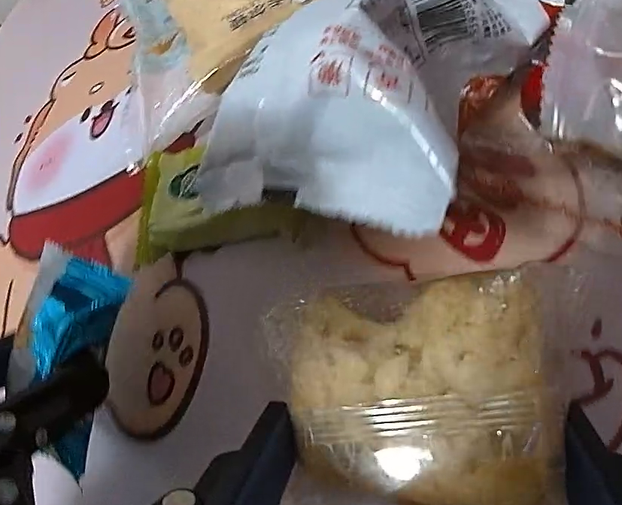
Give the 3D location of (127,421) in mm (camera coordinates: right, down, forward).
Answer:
(-77, 64, 167)

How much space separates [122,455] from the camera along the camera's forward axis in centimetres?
16.4

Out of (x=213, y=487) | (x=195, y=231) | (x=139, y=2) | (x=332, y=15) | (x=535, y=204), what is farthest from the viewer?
(x=139, y=2)

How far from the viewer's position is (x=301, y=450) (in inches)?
4.17

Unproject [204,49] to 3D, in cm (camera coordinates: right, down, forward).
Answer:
(-5.2, -9.0, 18.8)

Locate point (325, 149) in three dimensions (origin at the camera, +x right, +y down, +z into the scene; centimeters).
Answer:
(0.3, -2.4, 10.4)

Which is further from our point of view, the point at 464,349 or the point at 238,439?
the point at 238,439

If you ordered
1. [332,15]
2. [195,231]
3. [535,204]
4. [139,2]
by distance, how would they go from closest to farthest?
[332,15] → [535,204] → [195,231] → [139,2]

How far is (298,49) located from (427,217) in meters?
0.052

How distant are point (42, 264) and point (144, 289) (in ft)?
0.150

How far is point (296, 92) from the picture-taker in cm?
10.4

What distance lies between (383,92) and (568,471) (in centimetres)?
9.2

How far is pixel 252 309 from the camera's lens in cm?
16.1

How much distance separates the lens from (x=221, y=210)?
14.4 cm

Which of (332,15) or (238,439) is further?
(238,439)

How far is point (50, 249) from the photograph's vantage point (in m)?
0.157

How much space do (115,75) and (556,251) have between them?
256 millimetres

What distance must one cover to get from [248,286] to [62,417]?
0.080 meters

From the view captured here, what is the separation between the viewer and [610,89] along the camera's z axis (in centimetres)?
8.1

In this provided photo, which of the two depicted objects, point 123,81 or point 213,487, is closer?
point 213,487

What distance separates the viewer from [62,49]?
0.302 metres

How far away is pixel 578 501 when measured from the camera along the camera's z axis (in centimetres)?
7.3

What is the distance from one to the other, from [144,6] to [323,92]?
188 mm
